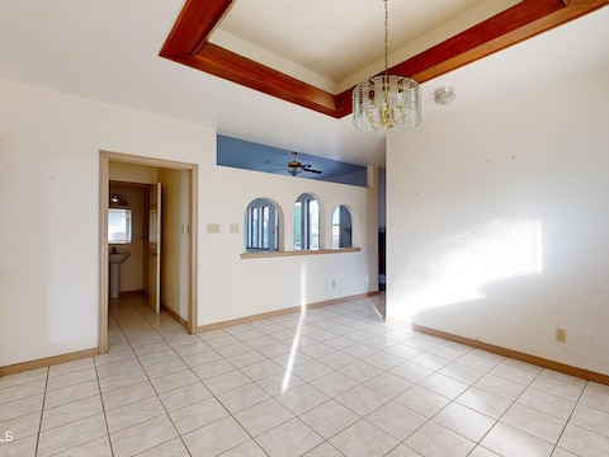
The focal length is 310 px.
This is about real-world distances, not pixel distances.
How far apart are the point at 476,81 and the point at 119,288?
6.35 m

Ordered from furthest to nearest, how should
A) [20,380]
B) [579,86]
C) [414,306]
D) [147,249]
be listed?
[147,249] > [414,306] > [20,380] > [579,86]

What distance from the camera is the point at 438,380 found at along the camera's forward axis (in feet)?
7.92

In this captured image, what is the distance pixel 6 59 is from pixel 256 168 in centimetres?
460

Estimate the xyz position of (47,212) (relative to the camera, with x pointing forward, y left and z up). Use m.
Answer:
(3.11, 2.25, 0.14)

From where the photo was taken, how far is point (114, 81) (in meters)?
2.85

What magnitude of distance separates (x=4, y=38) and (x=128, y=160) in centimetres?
127

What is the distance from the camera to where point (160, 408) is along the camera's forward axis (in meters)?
2.27

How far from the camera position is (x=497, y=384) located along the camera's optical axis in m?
2.30

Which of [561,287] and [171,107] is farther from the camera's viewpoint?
[171,107]

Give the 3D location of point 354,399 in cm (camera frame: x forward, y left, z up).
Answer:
(221, -38, -123)

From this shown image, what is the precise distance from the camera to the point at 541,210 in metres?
2.53

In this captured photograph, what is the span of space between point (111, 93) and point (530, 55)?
138 inches

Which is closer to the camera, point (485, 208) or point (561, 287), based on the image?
point (561, 287)

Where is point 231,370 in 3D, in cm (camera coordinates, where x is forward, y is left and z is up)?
(282, 61, -123)

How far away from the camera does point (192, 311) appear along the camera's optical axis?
381cm

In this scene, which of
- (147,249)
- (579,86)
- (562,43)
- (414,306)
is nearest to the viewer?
(562,43)

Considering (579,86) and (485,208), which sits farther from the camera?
(485,208)

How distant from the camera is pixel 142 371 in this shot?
114 inches

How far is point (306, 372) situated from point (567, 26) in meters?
3.10

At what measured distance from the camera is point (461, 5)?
6.91 feet

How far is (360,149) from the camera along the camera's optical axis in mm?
4646

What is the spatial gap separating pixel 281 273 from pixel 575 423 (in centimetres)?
350
